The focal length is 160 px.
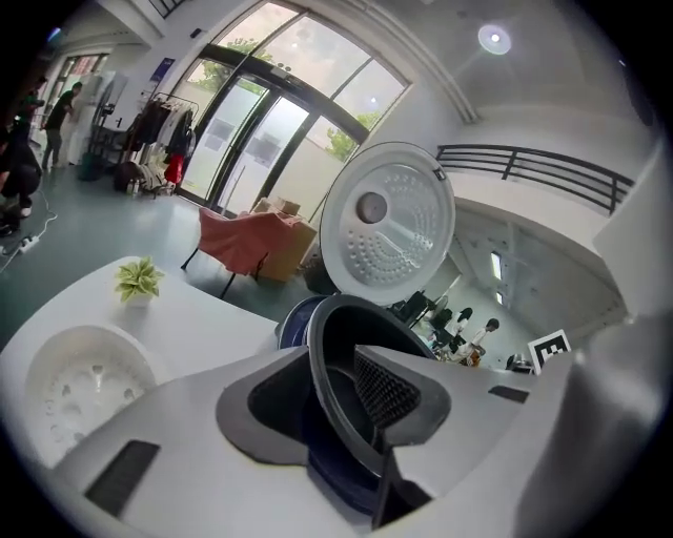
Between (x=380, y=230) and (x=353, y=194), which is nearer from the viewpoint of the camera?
(x=353, y=194)

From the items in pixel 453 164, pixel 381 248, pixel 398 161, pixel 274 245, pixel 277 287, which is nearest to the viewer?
pixel 398 161

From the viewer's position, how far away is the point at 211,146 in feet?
5.930

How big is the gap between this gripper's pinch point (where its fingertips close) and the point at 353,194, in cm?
17.6

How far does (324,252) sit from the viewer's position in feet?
0.675

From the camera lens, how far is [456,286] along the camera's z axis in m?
5.243

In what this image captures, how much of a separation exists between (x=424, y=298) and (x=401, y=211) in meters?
4.423

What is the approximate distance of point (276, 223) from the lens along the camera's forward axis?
102.5cm

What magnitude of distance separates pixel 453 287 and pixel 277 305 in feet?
21.318

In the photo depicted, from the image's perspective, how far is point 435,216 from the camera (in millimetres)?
256

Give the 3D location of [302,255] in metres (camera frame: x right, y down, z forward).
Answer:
(-0.348, -0.162, 1.893)

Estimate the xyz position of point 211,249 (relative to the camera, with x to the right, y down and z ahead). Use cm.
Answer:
(-94.9, -15.7, 108.7)

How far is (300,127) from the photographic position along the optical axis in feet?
6.857

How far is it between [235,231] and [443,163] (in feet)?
11.896

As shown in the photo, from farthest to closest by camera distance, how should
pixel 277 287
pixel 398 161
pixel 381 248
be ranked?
pixel 277 287 → pixel 381 248 → pixel 398 161

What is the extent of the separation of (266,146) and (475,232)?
169.43 inches

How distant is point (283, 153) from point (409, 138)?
2.340m

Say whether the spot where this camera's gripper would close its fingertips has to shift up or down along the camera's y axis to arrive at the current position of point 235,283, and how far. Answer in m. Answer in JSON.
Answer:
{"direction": "down", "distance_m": 0.087}

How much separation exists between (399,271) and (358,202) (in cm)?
15.3

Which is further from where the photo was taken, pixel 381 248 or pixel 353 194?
pixel 381 248

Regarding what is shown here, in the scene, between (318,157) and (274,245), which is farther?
(318,157)

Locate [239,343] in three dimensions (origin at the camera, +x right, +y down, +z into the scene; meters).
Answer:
(-0.191, 0.155, 0.286)

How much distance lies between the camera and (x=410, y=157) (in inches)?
7.41

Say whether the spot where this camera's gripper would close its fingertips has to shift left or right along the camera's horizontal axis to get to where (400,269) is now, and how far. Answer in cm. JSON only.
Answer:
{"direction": "right", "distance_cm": 12.1}

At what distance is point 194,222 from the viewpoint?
1.767m

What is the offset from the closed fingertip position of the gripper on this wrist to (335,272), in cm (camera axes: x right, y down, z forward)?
(-0.1, -4.8, 11.8)

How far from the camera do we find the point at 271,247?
48.16 inches
